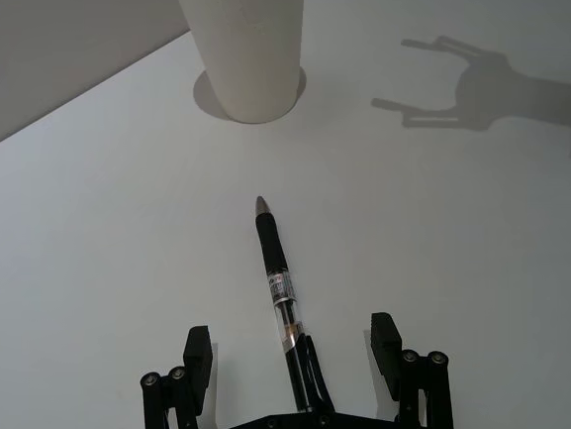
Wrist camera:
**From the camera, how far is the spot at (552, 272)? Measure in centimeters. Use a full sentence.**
From the viewpoint of this photo, the spot at (552, 272) is 21.2 cm away.

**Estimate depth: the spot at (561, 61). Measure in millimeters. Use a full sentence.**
From the lens, the spot at (561, 61) is about 315 mm away.

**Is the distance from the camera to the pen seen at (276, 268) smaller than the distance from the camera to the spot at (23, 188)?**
Yes.

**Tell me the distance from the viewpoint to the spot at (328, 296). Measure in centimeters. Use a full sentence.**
From the viewpoint of this photo, the spot at (328, 296) is 21.4 cm away.

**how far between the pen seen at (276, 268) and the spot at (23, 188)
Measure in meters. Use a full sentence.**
The spot at (23, 188) lies at a distance from the pen seen at (276, 268) of about 0.190 m.

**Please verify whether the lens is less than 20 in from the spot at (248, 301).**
Yes.

